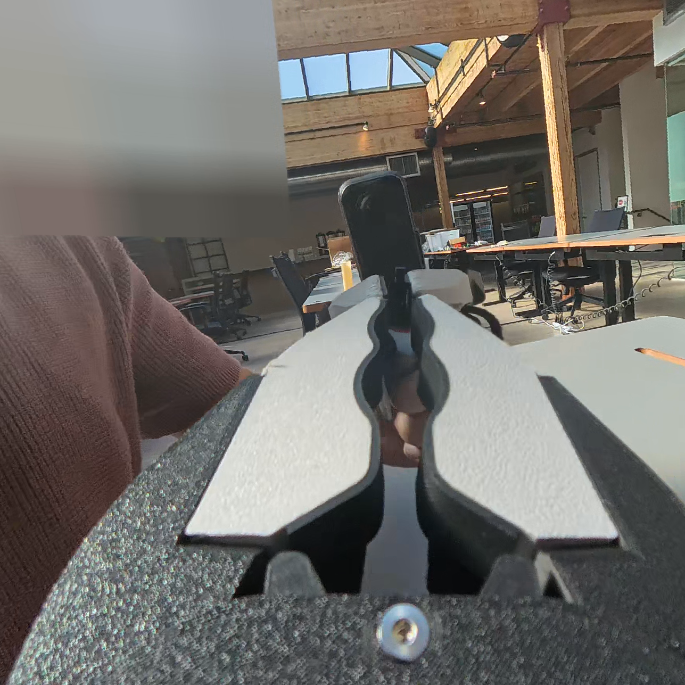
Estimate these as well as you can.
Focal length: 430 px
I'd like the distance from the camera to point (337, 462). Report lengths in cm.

About 7.5 centimeters.

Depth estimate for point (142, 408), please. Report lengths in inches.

About 15.5 inches.

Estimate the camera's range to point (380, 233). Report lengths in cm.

About 27.9 centimeters.

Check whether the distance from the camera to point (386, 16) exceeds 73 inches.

Yep.

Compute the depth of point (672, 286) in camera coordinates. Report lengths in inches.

About 165.4 inches.

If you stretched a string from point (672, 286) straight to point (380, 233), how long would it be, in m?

About 5.349 meters.

